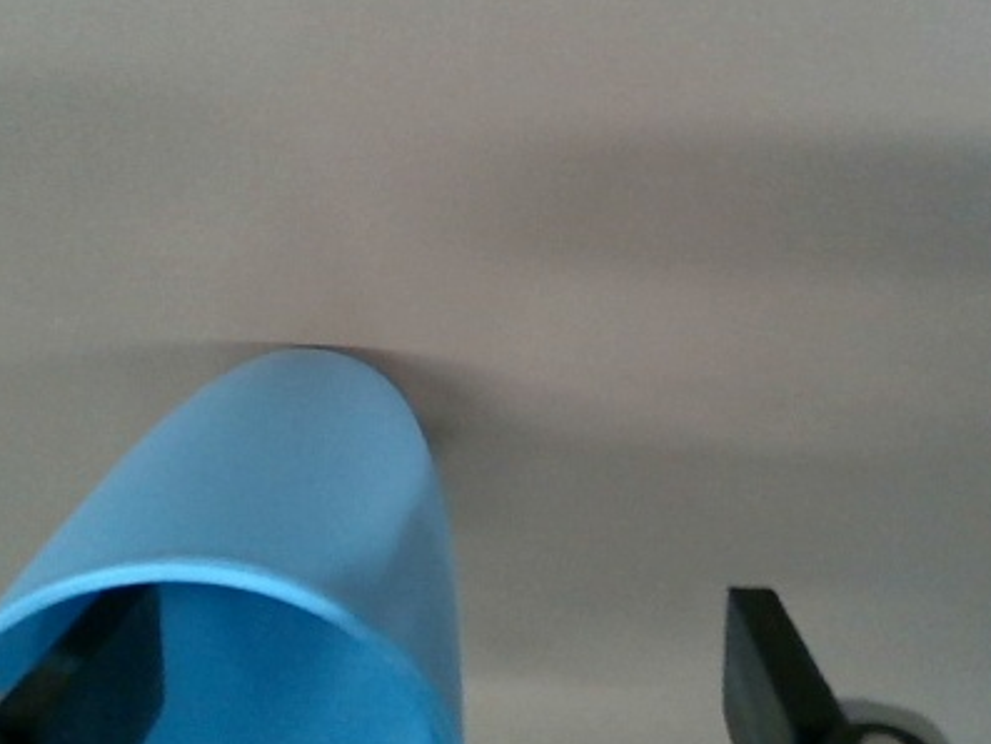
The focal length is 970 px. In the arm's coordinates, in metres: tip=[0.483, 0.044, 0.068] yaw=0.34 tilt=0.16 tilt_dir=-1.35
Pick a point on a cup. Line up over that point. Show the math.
Cup: at (248, 508)
Where the gripper would land: (451, 610)
Gap right in the image ~ -0.029 m
Gap up in the image ~ 0.027 m
Image right, in the arm's axes = (cos(yaw), sin(yaw)) = (cos(0.34), sin(0.34)) = (0.943, 0.333)
Image up, in the arm's axes = (-sin(yaw), cos(yaw)) = (-0.333, 0.943)
Move = gap right * image right + gap up * image up = -0.029 * (0.943, 0.333) + 0.027 * (-0.333, 0.943) = (-0.036, 0.016) m
Goal = tip + move = (0.483, 0.044) + (-0.036, 0.016) = (0.447, 0.060) m
Length of the move = sqrt((-0.036)**2 + 0.016**2) = 0.039 m
Lined up to begin with (within 0.02 m)? 0.039 >= 0.02, so no
